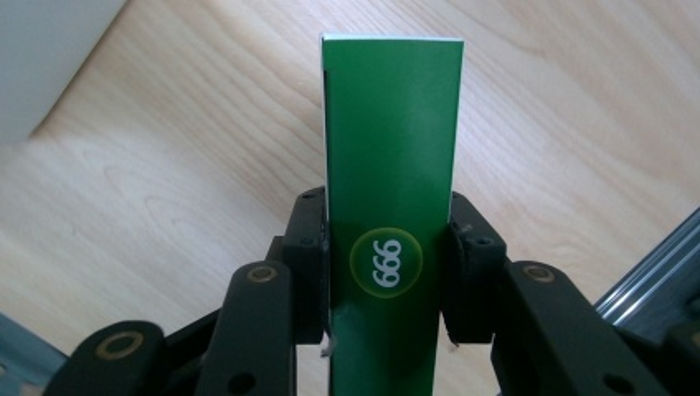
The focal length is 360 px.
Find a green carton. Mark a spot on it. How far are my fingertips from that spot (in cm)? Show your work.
Where the fingertips would meet: at (377, 218), depth ~ 11.2 cm
Green carton: at (390, 75), depth ~ 7.6 cm
Forward = object depth - fingertip depth = 7.6 - 11.2 = -3.6 cm
Right of the fingertips ~ 0.0 cm
Down from the fingertips ~ -3.3 cm
Distance = sqrt(forward**2 + right**2 + down**2) = sqrt((-3.6)**2 + 0.0**2 + (-3.3)**2) = 4.9 cm
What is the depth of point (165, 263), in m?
0.232
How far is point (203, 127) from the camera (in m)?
0.215
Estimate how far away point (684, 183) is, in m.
0.230
